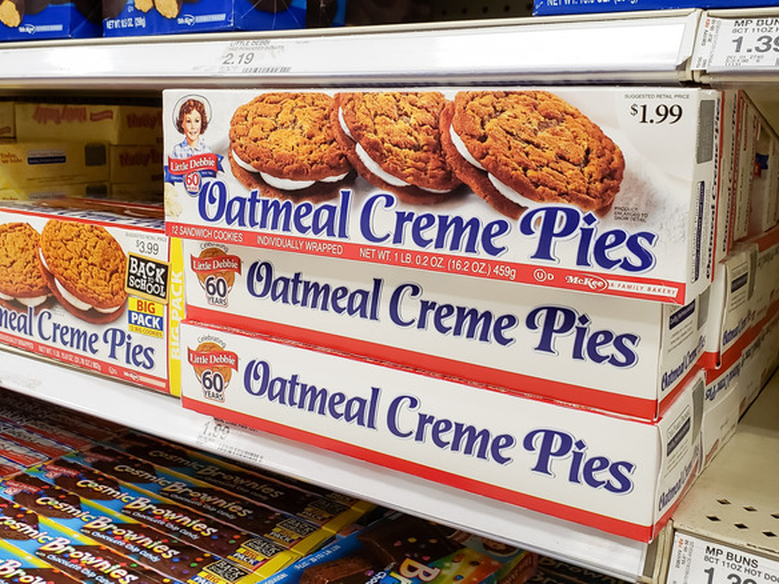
**From the image, estimate how long the snack cake packaging at 459,179 really is.**
30.5 centimeters

